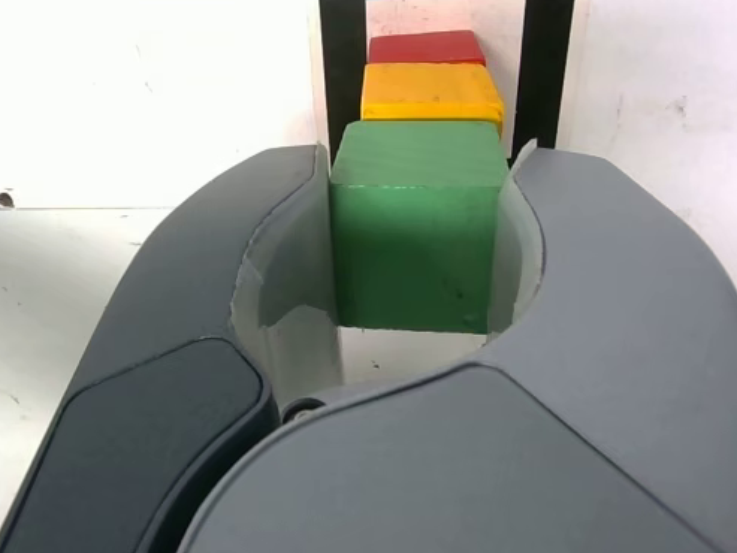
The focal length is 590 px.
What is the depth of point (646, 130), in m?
0.24
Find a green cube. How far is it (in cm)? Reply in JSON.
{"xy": [414, 186], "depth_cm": 11.6}
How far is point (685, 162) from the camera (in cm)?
24.8
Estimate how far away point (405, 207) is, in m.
0.12
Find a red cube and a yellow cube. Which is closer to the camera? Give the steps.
Red cube: pixel (452, 47), depth ~ 21.1 cm
Yellow cube: pixel (401, 91), depth ~ 16.8 cm
Compare the depths: 16.8 < 21.1
Closer: yellow cube
